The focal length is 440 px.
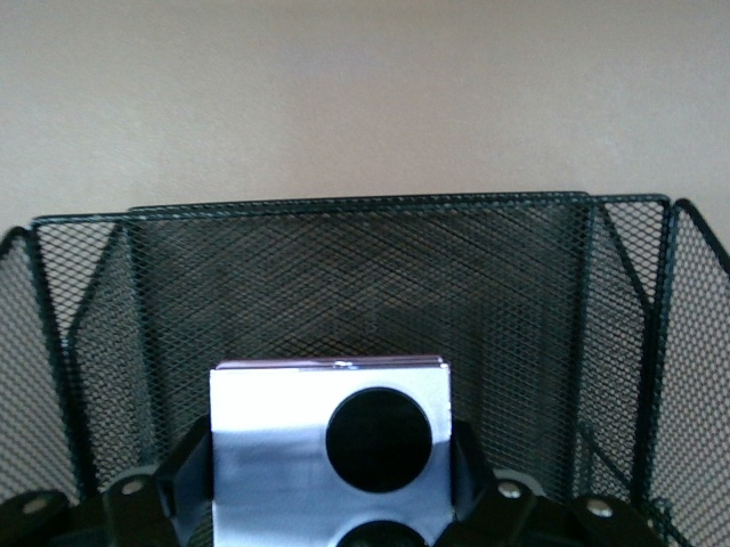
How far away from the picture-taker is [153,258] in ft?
0.752

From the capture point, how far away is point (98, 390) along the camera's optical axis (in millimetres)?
191

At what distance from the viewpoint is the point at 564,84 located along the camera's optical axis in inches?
8.92

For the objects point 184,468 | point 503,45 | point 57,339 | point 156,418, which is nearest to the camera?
point 184,468

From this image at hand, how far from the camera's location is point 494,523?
94mm

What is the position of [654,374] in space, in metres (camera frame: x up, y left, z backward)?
(-0.042, -0.120, -0.183)

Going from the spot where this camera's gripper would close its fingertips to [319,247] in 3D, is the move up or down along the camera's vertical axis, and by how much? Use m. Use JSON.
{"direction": "up", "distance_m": 0.074}

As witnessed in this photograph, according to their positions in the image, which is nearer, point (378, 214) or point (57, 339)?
point (57, 339)

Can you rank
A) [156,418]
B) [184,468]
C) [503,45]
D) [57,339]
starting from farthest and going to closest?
[156,418], [503,45], [57,339], [184,468]

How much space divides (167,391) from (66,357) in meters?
0.081

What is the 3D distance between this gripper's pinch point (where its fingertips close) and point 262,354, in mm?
95

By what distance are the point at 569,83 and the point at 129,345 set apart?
0.857 feet

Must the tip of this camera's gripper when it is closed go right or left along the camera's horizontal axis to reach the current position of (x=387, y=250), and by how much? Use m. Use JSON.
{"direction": "right", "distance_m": 0.021}

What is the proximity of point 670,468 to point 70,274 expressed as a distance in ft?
0.849

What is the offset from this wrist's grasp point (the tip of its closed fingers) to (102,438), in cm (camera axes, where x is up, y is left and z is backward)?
(-1.2, 10.6, -2.9)

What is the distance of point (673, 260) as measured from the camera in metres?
0.171

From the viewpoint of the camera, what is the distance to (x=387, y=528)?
0.432 feet

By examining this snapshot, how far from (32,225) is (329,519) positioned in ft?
0.472

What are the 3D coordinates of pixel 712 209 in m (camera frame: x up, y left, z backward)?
(0.037, -0.191, -0.242)

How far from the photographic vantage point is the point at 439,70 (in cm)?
22.2

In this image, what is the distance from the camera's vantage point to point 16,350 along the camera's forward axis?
0.151 metres

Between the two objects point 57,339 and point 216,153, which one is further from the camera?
point 216,153

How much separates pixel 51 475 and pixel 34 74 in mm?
186

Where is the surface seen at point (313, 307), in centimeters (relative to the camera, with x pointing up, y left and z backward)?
(-1.7, 3.0, -24.1)

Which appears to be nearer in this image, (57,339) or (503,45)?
(57,339)

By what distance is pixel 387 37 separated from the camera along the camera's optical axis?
0.716ft

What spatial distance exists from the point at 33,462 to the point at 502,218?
9.27 inches
